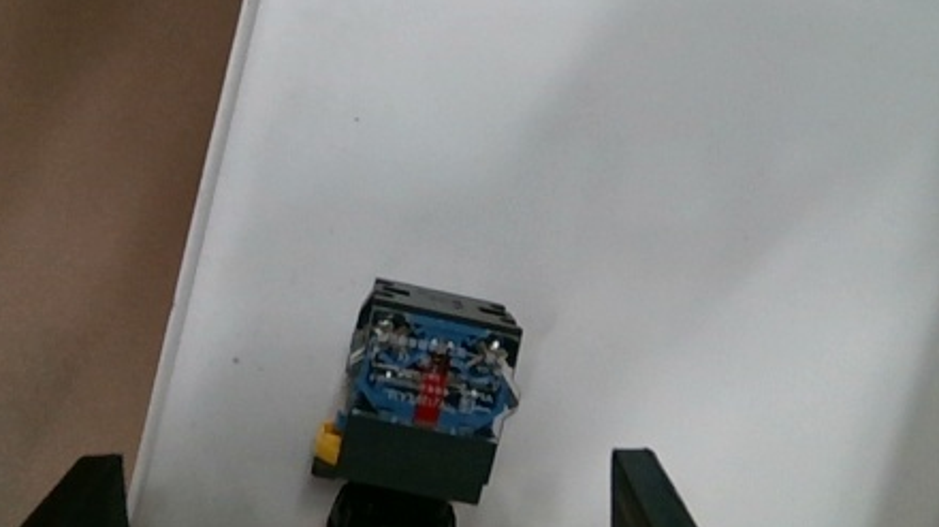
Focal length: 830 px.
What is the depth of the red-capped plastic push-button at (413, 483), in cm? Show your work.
Physical size ~ 3.7 cm
Edge pixels: (314, 458), (477, 500)
Size in pixels = sqrt((477 - 314)**2 + (500 - 458)**2) = 168 px
Depth = focal length * physical size / size in pixels = 830 * 3.7 / 168 = 18.3 cm
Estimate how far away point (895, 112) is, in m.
0.20
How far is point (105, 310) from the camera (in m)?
0.22
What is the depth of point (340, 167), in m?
0.20
